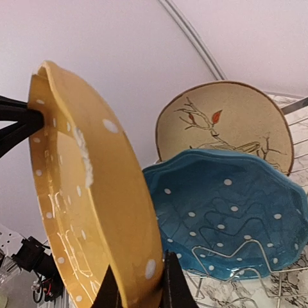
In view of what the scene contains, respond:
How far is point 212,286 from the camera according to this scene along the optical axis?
0.267 metres

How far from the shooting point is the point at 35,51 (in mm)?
519

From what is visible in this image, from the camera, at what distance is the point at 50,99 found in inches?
6.28

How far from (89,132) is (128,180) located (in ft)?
0.065

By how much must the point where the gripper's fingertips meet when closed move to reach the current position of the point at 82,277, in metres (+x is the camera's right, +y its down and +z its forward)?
(-0.058, 0.065, 0.083)

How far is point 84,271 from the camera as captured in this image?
0.172 metres

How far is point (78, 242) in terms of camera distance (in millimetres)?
174

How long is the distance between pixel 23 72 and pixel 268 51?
0.645 meters

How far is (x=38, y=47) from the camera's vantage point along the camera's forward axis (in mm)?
518

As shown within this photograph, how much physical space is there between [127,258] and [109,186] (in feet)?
0.075

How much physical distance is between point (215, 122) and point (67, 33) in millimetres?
508

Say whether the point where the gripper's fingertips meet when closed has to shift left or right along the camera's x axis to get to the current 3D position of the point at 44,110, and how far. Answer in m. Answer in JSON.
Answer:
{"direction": "left", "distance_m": 0.086}

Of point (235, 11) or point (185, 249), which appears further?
point (235, 11)

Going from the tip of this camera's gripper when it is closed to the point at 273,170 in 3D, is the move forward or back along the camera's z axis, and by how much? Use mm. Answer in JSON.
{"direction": "forward", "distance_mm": 60}

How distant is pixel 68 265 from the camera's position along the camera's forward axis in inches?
7.57

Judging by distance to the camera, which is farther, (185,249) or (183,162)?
(185,249)

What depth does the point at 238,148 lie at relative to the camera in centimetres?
29.2

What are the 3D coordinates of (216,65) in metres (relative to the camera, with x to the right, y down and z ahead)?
(0.212, -0.293, 0.679)

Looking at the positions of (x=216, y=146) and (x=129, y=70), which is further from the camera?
(x=129, y=70)

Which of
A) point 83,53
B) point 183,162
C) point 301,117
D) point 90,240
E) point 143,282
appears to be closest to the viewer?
point 143,282

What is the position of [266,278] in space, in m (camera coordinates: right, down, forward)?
(0.147, 0.157, 0.227)

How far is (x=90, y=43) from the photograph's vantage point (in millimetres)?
564

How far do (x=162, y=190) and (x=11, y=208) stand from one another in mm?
657

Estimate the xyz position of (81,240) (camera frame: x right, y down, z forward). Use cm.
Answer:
(-5.9, 7.3, 16.9)

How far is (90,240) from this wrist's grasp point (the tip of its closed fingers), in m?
0.078

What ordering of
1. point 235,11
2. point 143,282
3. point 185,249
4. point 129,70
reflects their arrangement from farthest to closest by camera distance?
point 129,70
point 235,11
point 185,249
point 143,282

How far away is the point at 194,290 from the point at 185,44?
67.5 cm
